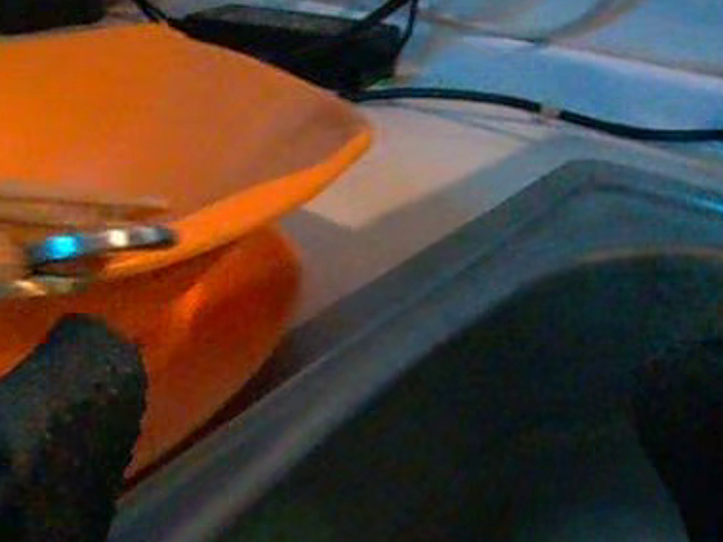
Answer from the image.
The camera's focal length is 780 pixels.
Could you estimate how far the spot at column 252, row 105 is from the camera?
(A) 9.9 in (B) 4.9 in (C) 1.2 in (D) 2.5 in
A
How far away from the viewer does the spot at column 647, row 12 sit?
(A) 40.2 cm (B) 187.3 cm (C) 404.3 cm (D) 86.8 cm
A
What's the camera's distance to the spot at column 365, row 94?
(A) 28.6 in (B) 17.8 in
B
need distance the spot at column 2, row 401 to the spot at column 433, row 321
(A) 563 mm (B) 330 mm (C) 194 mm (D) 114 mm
C
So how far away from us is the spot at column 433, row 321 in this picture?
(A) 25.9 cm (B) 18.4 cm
A
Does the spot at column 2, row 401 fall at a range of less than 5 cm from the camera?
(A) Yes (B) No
B
